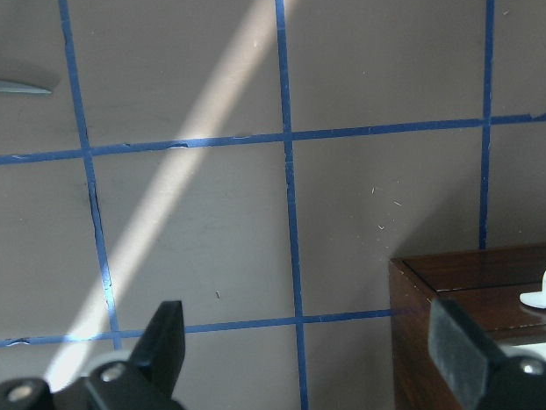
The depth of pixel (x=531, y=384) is 8.9 centimeters.
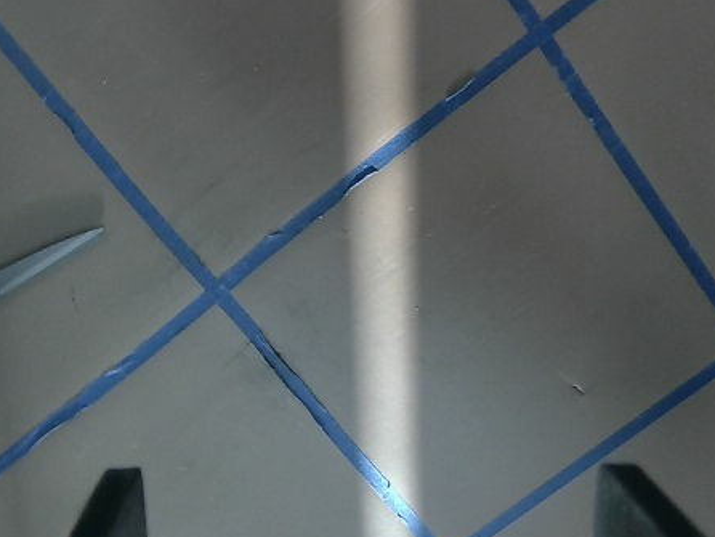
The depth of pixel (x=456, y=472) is 48.0 centimeters.
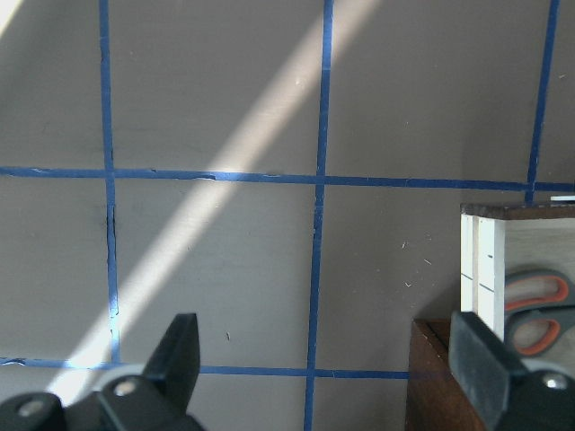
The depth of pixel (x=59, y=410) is 9.3 centimeters.
